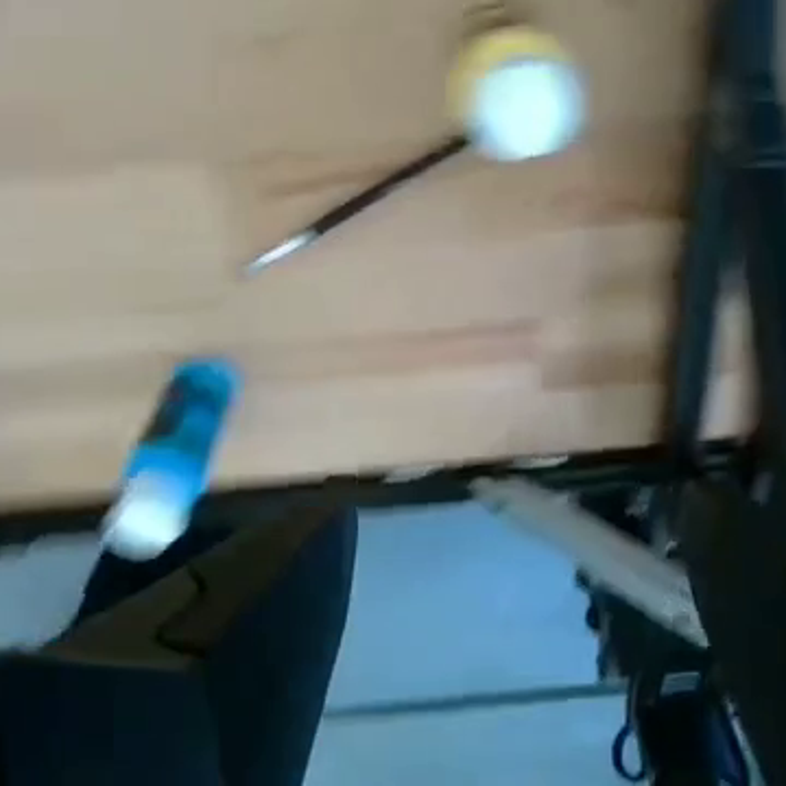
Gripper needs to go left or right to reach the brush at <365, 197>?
left
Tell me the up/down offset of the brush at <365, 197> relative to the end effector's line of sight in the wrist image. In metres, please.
0.025 m up
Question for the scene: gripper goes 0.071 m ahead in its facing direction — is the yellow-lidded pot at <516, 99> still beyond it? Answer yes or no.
yes
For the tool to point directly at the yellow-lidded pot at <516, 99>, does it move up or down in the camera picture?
up
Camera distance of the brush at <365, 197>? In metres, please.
~0.312 m
